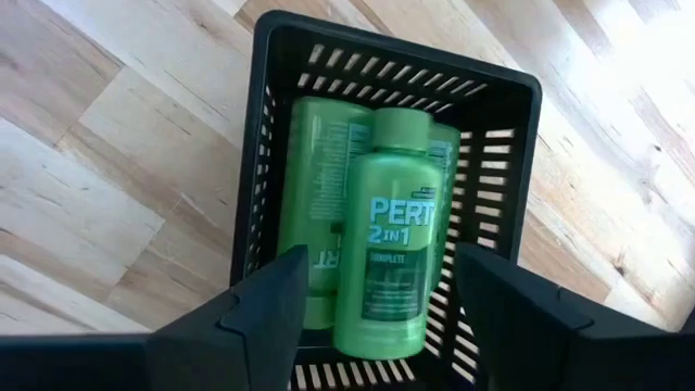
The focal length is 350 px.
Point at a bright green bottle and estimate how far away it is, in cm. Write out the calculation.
Position in the image: (394, 177)
Endpoints: (377, 358), (402, 109)
Size in pixels = √((402 − 377)² + (358 − 109)²) = 250 px
Real size ≈ 9.8 cm
Depth = focal length × real size ÷ size in pixels = 350 × 9.8 ÷ 250 = 13.7 cm
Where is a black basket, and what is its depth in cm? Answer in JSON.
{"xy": [319, 59], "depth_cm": 12.8}
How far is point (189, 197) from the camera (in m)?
0.15
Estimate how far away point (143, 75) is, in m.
0.14
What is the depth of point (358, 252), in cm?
13.6
